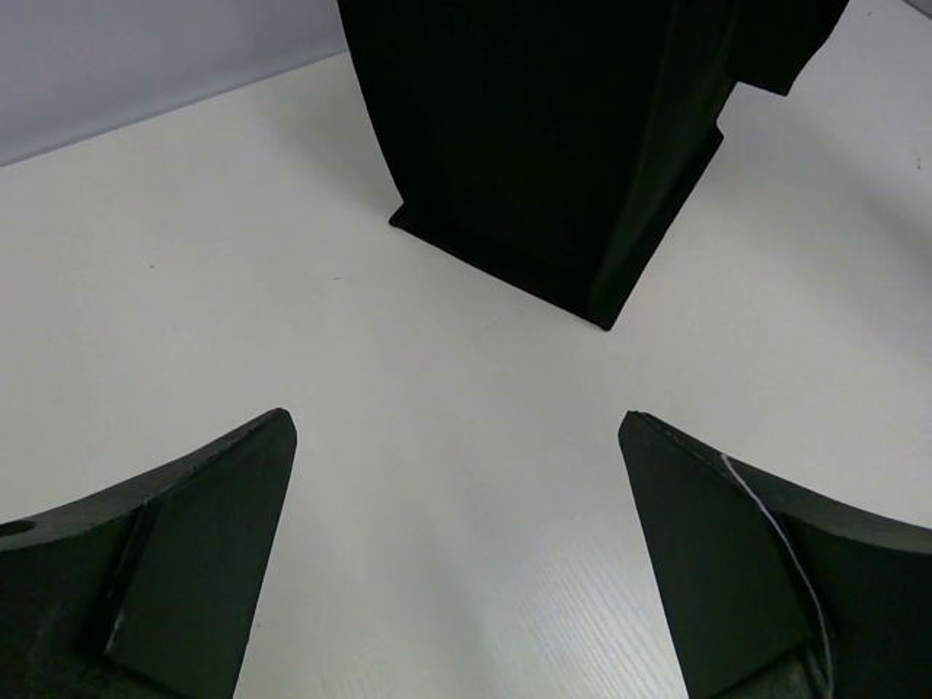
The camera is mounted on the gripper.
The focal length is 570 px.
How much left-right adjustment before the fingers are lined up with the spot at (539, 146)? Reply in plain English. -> The lateral move that lines the hand up with the spot at (539, 146) is 42 mm to the right.
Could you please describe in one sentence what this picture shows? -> A black object with a flared bottom edge is on a pale, smooth surface, with dark gripper fingers reaching in from the lower corners.
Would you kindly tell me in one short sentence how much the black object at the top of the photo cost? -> I can't tell its price from the photo.
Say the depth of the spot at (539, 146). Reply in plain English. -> Relative to the camera, the spot at (539, 146) sits at a depth of 326 mm.
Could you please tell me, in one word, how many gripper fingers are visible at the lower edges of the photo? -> Two
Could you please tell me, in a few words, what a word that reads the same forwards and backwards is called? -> A palindrome
